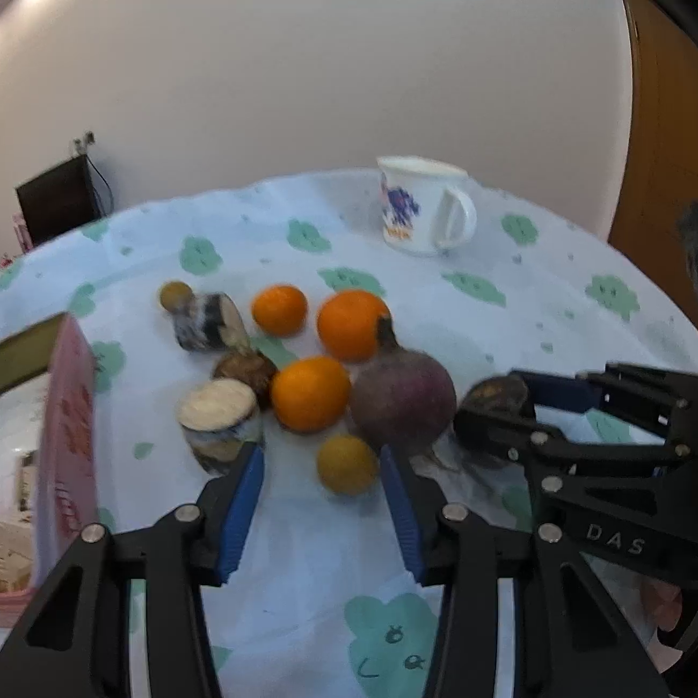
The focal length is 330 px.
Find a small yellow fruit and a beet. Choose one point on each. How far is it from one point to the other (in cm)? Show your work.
Small yellow fruit: pixel (347, 465), depth ≈ 13.2 cm
Beet: pixel (404, 394), depth ≈ 12.8 cm
Offset in the image plane ≈ 3.7 cm
Depth offset = 13.2 - 12.8 = 0.4 cm
Distance = sqrt(offset in the image plane^2 + depth offset^2) = sqrt(3.7^2 + 0.4^2) = 3.7 cm
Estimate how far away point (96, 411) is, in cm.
17.6
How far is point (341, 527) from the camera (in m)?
0.129
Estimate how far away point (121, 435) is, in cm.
16.3
